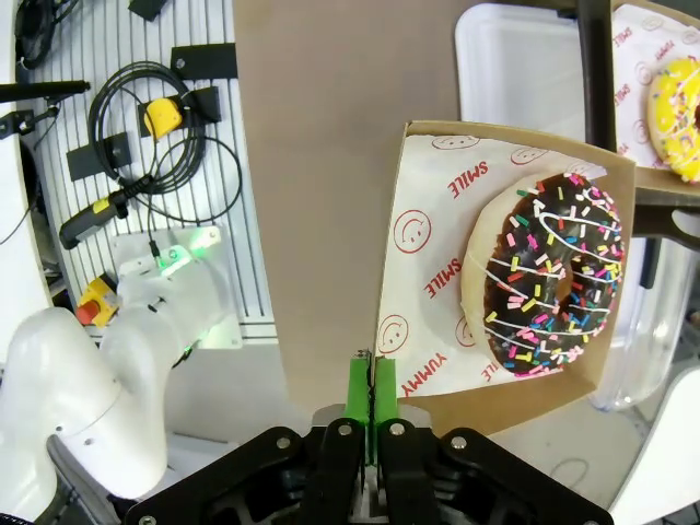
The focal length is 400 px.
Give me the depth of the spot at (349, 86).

42.4 centimetres

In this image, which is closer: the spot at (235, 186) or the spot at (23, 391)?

the spot at (23, 391)

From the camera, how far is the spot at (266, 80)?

42.5 centimetres

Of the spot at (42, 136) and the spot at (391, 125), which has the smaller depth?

the spot at (391, 125)

